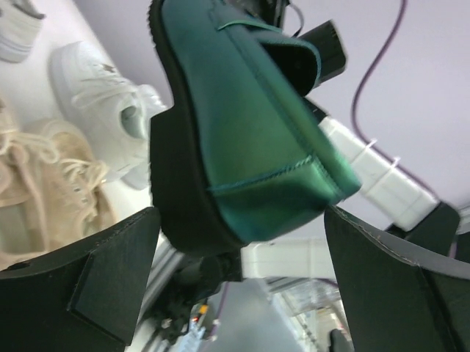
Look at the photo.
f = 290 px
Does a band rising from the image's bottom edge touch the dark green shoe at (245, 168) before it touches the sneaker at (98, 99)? Yes.
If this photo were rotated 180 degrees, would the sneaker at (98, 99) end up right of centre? Yes.
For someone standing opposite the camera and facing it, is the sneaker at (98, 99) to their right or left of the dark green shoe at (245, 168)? Right.
